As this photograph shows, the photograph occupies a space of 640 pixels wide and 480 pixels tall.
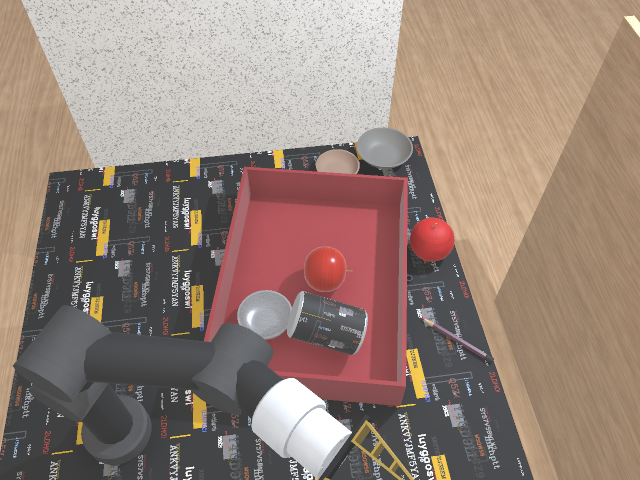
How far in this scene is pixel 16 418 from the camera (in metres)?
0.894

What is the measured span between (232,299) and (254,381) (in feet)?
1.269

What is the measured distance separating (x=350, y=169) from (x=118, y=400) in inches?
24.55

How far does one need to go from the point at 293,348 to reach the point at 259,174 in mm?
335

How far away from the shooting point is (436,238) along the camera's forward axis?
1010 mm

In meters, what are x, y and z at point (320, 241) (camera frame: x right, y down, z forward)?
(0.001, 0.003, 1.086)

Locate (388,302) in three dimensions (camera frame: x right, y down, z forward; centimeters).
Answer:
(11.6, 10.6, 100.9)

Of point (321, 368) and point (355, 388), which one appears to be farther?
point (321, 368)

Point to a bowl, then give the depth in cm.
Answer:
(384, 147), 122.7 cm

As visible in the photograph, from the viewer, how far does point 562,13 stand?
2863mm

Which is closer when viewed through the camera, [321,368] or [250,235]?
[321,368]

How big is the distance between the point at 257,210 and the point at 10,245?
1.321m

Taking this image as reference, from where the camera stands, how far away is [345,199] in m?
1.136

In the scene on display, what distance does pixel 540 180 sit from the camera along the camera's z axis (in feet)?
7.297

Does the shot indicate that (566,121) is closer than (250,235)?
No

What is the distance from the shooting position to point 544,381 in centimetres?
160.8

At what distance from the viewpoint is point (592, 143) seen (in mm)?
1246

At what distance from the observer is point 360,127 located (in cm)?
157.1
